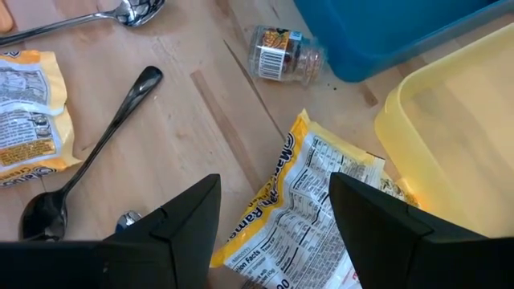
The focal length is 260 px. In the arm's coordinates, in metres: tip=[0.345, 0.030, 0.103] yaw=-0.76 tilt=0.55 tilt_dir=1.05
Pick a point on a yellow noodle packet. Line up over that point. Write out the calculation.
Yellow noodle packet: pixel (309, 217)
Going straight down, the gripper lands at: (286, 189)
Offset right in the picture: about 0.014 m
Offset up in the picture: about -0.018 m
Picture right, in the arm's axes = (cos(yaw), sin(yaw)) = (cos(-0.76), sin(-0.76)) = (0.725, -0.689)
Picture up, in the arm's axes = (-sin(yaw), cos(yaw)) = (0.689, 0.725)
Move = offset right * picture right + offset up * picture up = 0.014 * (0.725, -0.689) + (-0.018) * (0.689, 0.725) = (-0.002, -0.023) m
Target = tip + move = (0.345, 0.030) + (-0.002, -0.023) = (0.343, 0.007) m
Distance to move = sqrt((-0.002)^2 + (-0.023)^2) = 0.023 m
Lined up to begin with (within 0.02 m)? 0.023 >= 0.02, so no
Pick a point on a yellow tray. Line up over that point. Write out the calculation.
Yellow tray: pixel (450, 137)
Going straight down, the gripper lands at: (286, 189)
Offset right in the picture: about 0.135 m
Offset up in the picture: about 0.043 m
Picture right, in the arm's axes = (cos(yaw), sin(yaw)) = (cos(-0.76), sin(-0.76)) = (0.725, -0.689)
Picture up, in the arm's axes = (-sin(yaw), cos(yaw)) = (0.689, 0.725)
Move = offset right * picture right + offset up * picture up = 0.135 * (0.725, -0.689) + 0.043 * (0.689, 0.725) = (0.128, -0.062) m
Target = tip + move = (0.345, 0.030) + (0.128, -0.062) = (0.473, -0.032) m
Distance to move = sqrt(0.128^2 + (-0.062)^2) = 0.142 m
Lined up to begin with (within 0.02 m)? 0.142 >= 0.02, so no
